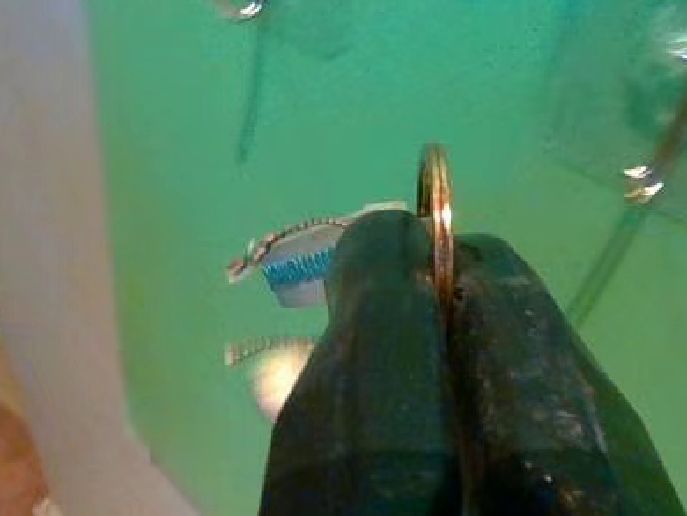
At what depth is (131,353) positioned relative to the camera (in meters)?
0.40

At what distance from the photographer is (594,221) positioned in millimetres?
151

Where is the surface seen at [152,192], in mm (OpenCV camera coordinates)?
(-78, -27, 293)

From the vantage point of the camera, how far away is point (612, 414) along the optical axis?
63mm

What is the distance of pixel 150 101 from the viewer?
26.2 cm

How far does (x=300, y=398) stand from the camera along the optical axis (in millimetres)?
66

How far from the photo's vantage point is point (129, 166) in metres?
0.30

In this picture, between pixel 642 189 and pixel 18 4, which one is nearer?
pixel 642 189

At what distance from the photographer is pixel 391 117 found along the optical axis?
17.9 cm

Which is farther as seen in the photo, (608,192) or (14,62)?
(14,62)

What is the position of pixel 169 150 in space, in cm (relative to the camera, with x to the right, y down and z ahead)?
(-6.5, -4.1, 26.7)

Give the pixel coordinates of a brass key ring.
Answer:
(435,198)

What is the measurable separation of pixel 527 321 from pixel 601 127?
0.275 feet

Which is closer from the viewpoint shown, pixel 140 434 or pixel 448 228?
pixel 448 228

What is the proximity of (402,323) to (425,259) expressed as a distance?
0.053ft

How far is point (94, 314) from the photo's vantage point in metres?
0.42

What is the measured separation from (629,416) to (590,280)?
10.0cm

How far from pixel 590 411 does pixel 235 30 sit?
17.4 cm
